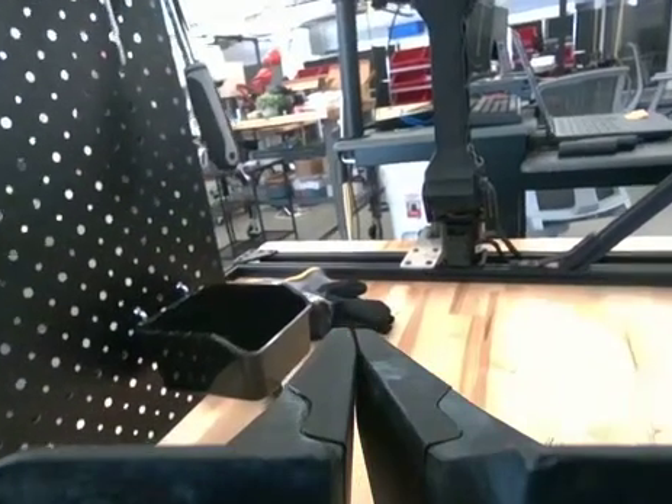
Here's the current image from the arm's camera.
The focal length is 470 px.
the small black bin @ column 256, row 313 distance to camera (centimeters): 41.7
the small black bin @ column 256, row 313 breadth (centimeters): 12.8
